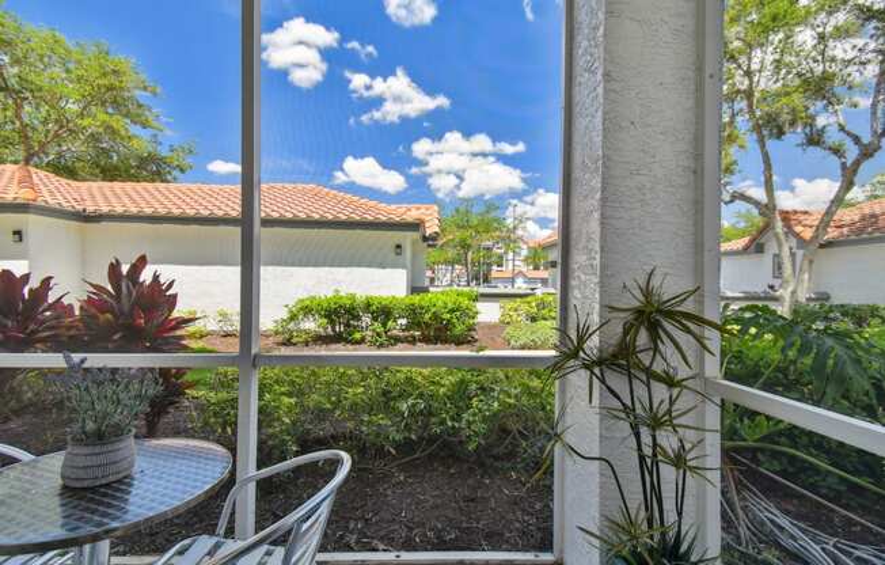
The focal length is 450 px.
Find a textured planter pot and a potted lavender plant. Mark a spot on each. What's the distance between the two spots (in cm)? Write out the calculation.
Textured planter pot: pixel (98, 462), depth ~ 83.7 cm
Potted lavender plant: pixel (102, 420), depth ~ 84.4 cm
Gap across the image ~ 7.6 cm
Depth gap = 84.4 - 83.7 = 0.7 cm
Distance = sqrt(gap across the image**2 + depth gap**2) = sqrt(7.6**2 + 0.7**2) = 7.6 cm
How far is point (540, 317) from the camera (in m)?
1.250
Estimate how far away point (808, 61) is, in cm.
86.2
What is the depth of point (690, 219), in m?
0.970
